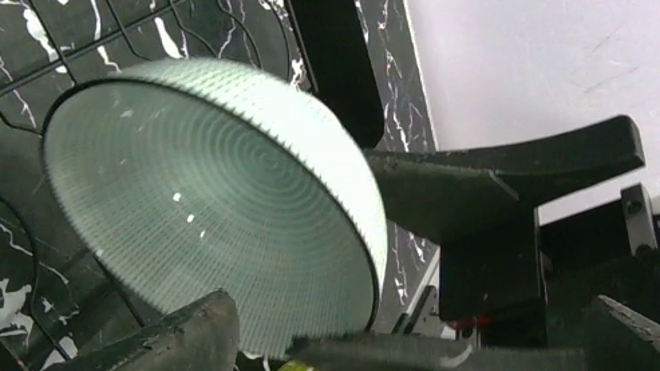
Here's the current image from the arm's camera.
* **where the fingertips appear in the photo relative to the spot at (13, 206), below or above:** below
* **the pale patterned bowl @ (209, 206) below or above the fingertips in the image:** above
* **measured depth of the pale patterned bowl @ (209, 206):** 193 mm
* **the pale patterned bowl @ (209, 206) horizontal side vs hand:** left
